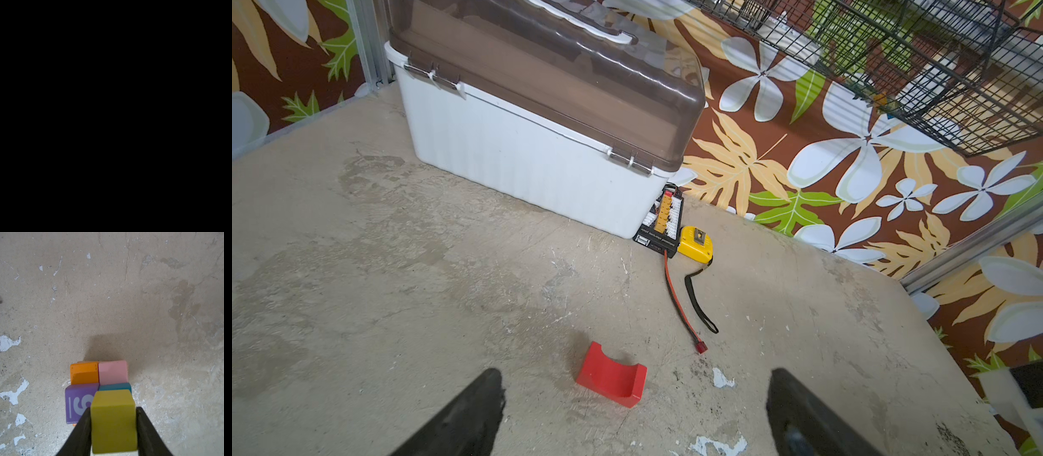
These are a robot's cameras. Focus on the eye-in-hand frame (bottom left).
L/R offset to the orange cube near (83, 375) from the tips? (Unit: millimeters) left 29
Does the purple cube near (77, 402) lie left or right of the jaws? left
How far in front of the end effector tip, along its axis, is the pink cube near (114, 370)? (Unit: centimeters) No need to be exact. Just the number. 4
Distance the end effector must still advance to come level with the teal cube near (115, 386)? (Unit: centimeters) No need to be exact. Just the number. 3
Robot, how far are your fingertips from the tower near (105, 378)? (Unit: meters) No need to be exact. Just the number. 0.04
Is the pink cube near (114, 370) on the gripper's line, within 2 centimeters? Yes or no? yes
